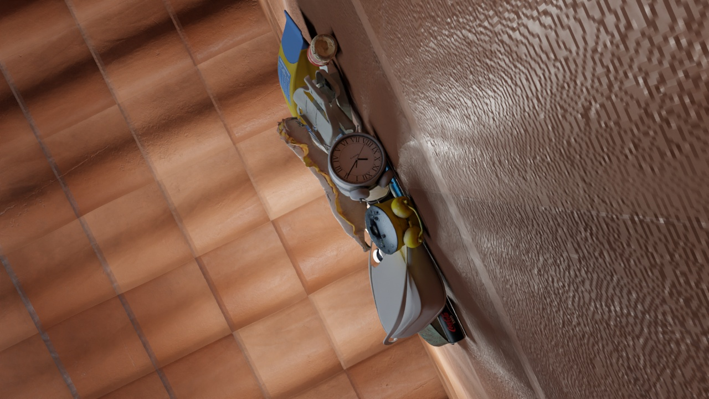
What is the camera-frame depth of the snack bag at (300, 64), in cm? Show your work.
Edges: (284, 11), (298, 117)
Actual size parallel to the image plane ≈ 22.1 cm
Size in the image = √((298 - 284)² + (117 - 11)²) = 107 px
Focal length ≈ 510 px
Distance from the camera = focal length · actual size / size in the image = 510 · 22.1 / 107 = 105.3 cm
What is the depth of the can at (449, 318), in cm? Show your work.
Edges: (446, 298), (464, 338)
Actual size parallel to the image plane ≈ 7.7 cm
Size in the image = √((464 - 446)² + (338 - 298)²) = 44 px
Distance from the camera = focal length · actual size / size in the image = 510 · 7.7 / 44 = 89.2 cm
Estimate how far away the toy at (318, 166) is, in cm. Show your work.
Edges: (282, 119), (371, 248)
Actual size parallel to the image plane ≈ 29.3 cm
Size in the image = √((371 - 282)² + (248 - 119)²) = 157 px
Distance from the camera = focal length · actual size / size in the image = 510 · 29.3 / 157 = 95.2 cm
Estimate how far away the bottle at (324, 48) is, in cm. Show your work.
Edges: (322, 34), (322, 66)
Actual size parallel to the image plane ≈ 5.0 cm
Size in the image = 66 - 34 = 32 px
Distance from the camera = focal length · actual size / size in the image = 510 · 5.0 / 32 = 79.7 cm
